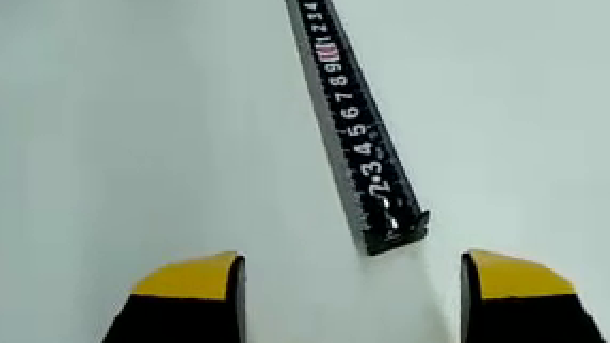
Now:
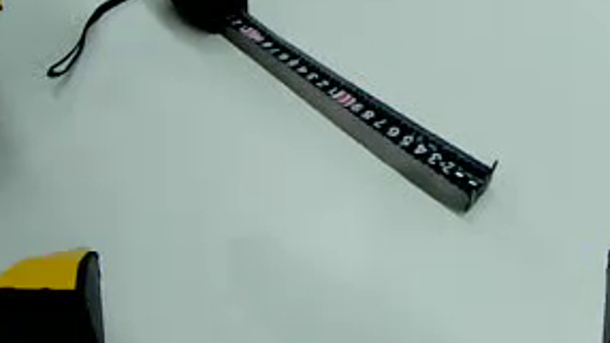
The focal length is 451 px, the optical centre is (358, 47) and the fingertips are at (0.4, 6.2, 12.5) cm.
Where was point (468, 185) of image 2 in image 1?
[385, 223]
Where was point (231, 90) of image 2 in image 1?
[240, 6]
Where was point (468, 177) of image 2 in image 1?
[392, 212]
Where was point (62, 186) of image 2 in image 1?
[56, 46]
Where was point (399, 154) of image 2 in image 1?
[337, 143]
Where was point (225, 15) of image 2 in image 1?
out of view
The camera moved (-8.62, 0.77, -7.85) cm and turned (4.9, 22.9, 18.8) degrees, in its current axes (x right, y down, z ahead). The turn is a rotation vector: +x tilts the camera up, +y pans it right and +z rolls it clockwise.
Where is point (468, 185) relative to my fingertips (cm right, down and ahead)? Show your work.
In image 1: (385, 223)
Lens distortion: small
Without the rotation = (385, 223) rotated by (-4.9, -22.9, -18.8) degrees = (268, 286)
Shift in x = 268 - 468 = -200 px
Pixels from centre = 268 - 358 = -90 px
Depth = (focal length × move right - pixels from centre × move ahead) / shift = (451 × (-8.62) - (-90) × (-7.85)) / (-200) = (-3887.62 - 706.5) / (-200) = -4594.12 / (-200) = 23.0 cm
Right of the camera ≈ 5.9 cm
Down from the camera ≈ 7.4 cm
Offset = (right, down, depth) - fingertips = (5.9, 7.4, 23.0) - (0.4, 6.2, 12.5) = (5.5, 1.2, 10.5) cm
Between the fingers? no
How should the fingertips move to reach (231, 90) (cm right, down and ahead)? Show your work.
In image 1: (240, 6)
Lens distortion: small
Without the rotation = (240, 6) rotated by (-4.9, -22.9, -18.8) degrees = (13, 123)
Shift in x = 13 - 231 = -218 px
Pixels from centre = 13 - 358 = -345 px
Depth = (focal length × move right - pixels from centre × move ahead) / shift = (451 × (-8.62) - (-345) × (-7.85)) / (-218) = (-3887.62 - 2708.25) / (-218) = -6595.87 / (-218) = 30.3 cm
Right of the camera ≈ -8.8 cm
Down from the camera ≈ 3.0 cm
Offset = (right, down, depth) - fingertips = (-8.8, 3.0, 30.3) - (0.4, 6.2, 12.5) = (-9.2, -3.2, 17.8) cm
Between the fingers? no
